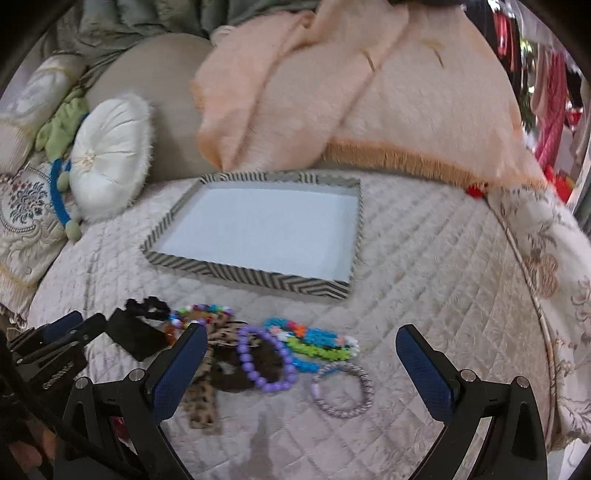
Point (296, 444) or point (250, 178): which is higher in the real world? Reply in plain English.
It's point (250, 178).
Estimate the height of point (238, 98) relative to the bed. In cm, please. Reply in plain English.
Its height is 18.4cm.
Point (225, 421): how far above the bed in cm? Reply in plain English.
Its height is 0.0cm.
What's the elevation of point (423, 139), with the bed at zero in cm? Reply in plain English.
It's 9.7cm up.
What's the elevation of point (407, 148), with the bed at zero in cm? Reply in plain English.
It's 7.0cm up.
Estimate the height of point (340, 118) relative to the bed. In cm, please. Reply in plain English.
It's 12.6cm up.
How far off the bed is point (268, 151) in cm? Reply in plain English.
It's 5.2cm up.
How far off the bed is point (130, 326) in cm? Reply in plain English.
It's 3.1cm up.
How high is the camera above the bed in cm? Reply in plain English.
The camera is at 22.9cm.
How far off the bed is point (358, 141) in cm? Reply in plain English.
Its height is 7.7cm.
